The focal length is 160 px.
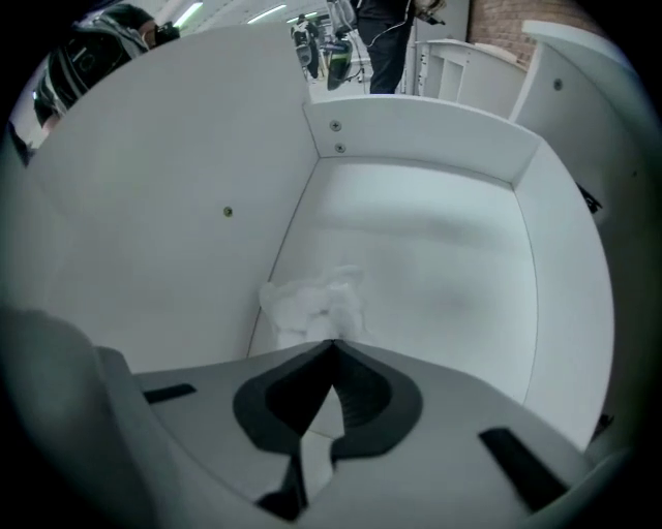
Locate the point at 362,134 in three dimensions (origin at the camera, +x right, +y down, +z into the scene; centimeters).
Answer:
(3.6, -15.5, 15.6)

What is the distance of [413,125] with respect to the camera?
4.98 inches

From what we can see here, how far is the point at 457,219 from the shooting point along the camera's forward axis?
12.6 cm

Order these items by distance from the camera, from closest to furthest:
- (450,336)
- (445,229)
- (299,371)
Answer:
(299,371)
(450,336)
(445,229)

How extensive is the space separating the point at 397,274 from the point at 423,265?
0.024 m

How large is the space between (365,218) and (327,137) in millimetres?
127

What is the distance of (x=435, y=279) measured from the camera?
0.377 ft

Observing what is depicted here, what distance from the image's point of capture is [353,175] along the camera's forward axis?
171 millimetres

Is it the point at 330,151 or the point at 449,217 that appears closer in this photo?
the point at 449,217

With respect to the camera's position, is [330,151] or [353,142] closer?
[353,142]

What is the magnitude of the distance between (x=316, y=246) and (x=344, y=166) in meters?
0.111

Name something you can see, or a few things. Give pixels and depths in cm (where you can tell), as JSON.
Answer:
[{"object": "open white drawer", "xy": [434, 279], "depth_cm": 11.5}, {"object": "crumpled white paper", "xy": [310, 303]}]

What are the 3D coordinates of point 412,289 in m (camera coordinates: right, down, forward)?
(0.065, 0.022, 0.120)

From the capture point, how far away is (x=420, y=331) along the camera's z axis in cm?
10.7

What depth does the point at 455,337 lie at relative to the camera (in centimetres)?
9.7

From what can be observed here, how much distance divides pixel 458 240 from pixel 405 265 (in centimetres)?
5.7

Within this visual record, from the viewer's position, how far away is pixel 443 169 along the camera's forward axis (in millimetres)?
147

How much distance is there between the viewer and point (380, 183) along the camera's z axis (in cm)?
15.9
